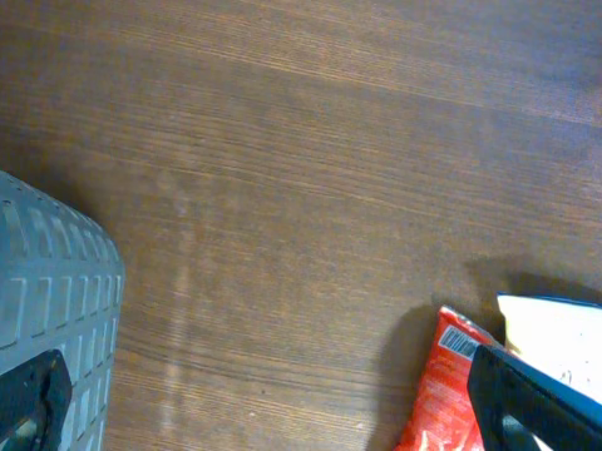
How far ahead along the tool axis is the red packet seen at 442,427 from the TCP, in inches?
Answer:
5.3 inches from the fingertips.
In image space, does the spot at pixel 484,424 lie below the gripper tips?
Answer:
Yes.
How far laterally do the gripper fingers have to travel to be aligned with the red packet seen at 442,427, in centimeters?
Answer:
Roughly 12.7 centimeters right.
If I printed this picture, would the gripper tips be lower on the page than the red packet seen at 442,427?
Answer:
No.
